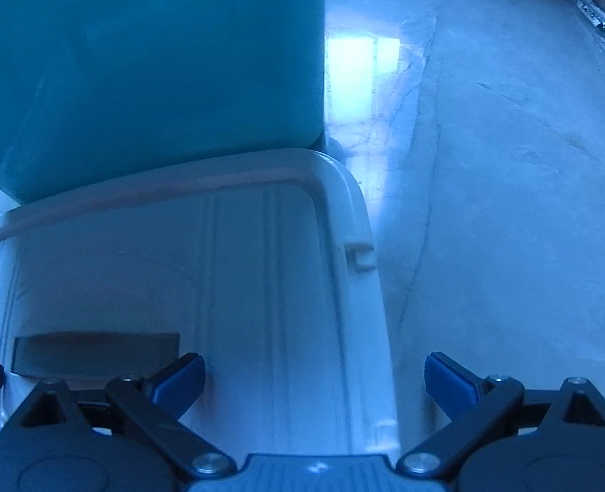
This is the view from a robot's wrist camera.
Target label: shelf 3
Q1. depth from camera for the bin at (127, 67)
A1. 14.2 centimeters

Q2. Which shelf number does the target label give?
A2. Shelf 3

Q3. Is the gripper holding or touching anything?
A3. The gripper doesn't appear to be holding anything.

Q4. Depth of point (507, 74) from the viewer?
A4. 26.0 centimeters

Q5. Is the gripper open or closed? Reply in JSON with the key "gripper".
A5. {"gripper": "open"}

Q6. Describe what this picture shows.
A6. A two-fingered gripper is above a pale plastic lid or container on a shiny, marbled surface, next to a teal object, all in bluish light.

